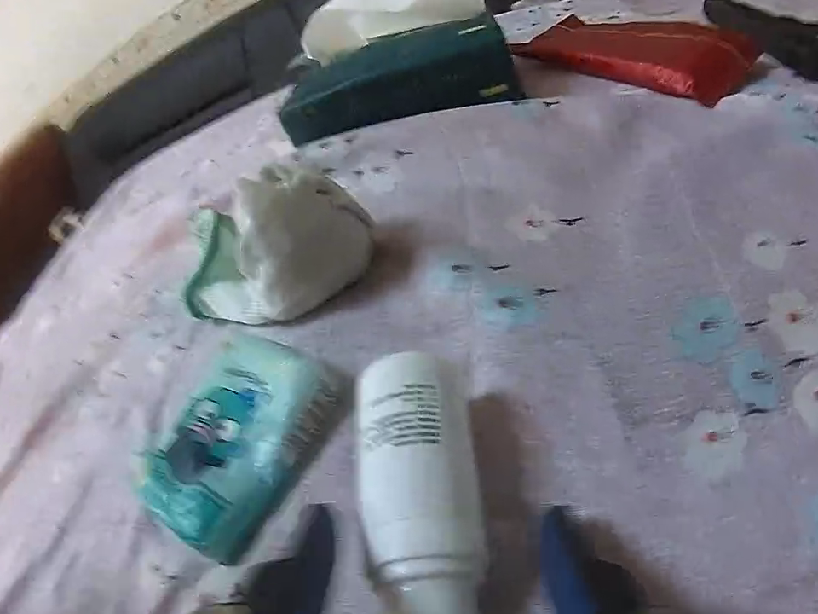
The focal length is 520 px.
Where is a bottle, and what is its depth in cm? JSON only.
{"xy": [420, 501], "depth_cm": 11.2}
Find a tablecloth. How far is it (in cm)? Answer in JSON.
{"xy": [744, 236], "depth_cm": 16.1}
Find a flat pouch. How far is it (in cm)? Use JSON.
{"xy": [642, 53], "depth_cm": 25.0}
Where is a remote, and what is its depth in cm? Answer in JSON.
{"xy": [816, 40], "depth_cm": 20.8}
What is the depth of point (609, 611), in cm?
7.8
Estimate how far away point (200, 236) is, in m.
0.21
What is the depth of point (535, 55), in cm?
30.4
